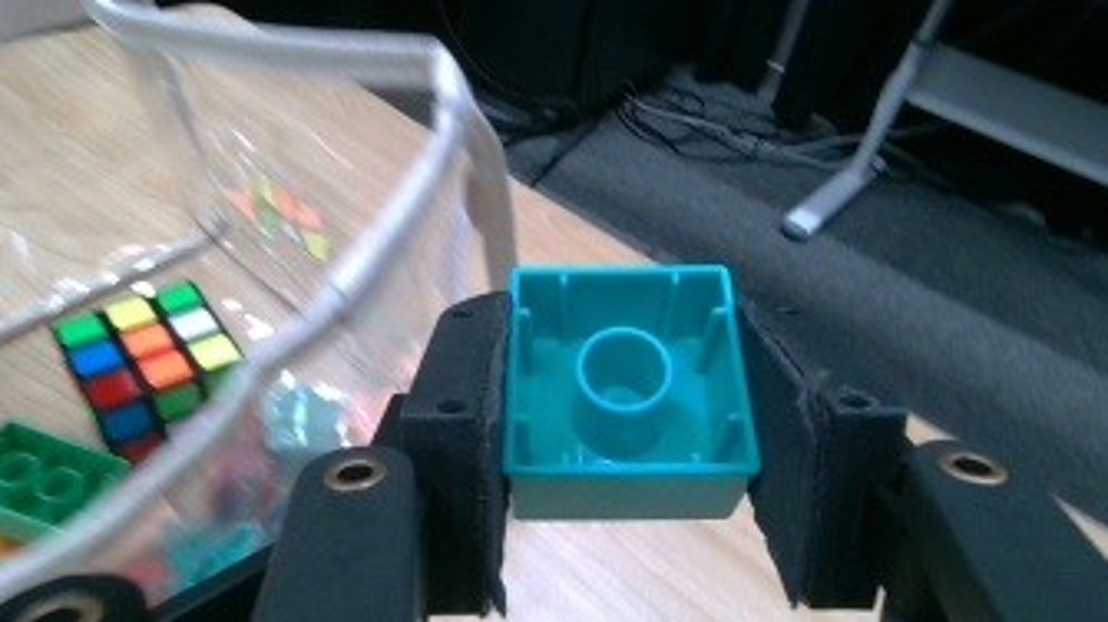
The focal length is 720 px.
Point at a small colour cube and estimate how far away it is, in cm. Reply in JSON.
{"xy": [147, 365], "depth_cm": 27.6}
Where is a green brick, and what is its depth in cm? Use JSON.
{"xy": [31, 481], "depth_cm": 25.3}
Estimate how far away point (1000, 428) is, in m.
1.30
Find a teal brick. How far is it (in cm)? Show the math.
Pixel: (623, 375)
Opposite edges: (631, 266), (631, 517)
Size in the image = 517 - 266 = 251 px
Physical size ≈ 3.2 cm
Distance from the camera = focal length * physical size / size in the image = 720 * 3.2 / 251 = 9.2 cm
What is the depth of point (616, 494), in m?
0.09
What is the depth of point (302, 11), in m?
1.61
